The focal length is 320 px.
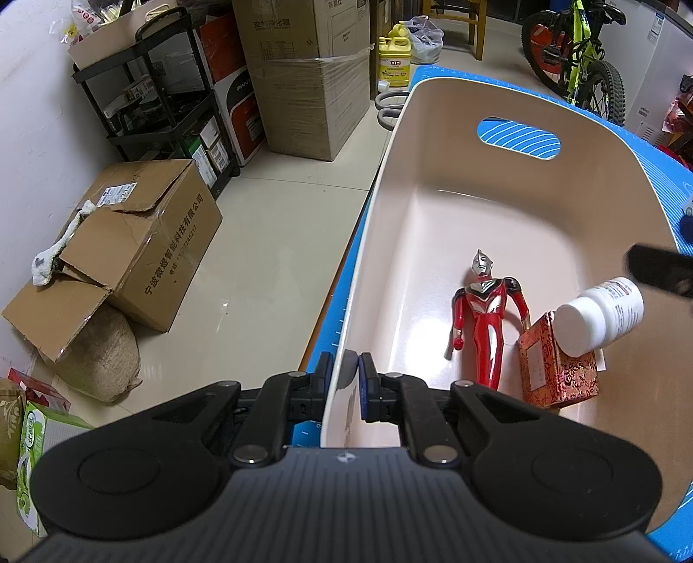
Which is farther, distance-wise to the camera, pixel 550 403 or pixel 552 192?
pixel 552 192

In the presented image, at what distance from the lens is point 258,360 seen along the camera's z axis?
0.697 metres

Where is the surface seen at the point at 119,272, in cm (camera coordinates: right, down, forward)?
(-47.0, -2.0, 54.8)

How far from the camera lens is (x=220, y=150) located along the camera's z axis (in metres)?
0.888

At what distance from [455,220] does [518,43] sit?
2442 mm

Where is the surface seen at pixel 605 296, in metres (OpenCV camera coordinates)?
(0.147, 0.008, 0.140)

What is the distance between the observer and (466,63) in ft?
4.529

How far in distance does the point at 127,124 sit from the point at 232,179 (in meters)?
0.407

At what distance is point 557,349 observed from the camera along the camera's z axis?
162 millimetres

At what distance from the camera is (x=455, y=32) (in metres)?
1.673

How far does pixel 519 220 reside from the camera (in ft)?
0.922

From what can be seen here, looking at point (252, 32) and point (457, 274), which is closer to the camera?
point (457, 274)

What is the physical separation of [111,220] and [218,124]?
0.441 m

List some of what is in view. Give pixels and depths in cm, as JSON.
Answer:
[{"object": "bin", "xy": [511, 93], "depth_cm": 20.6}, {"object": "white bottle", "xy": [599, 315], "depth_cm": 13.7}, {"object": "red box", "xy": [556, 366], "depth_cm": 15.9}]

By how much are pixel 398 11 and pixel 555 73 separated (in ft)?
3.131

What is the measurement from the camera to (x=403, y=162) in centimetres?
22.0

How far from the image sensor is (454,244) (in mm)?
272

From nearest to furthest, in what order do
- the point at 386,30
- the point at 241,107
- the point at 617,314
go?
the point at 617,314
the point at 241,107
the point at 386,30
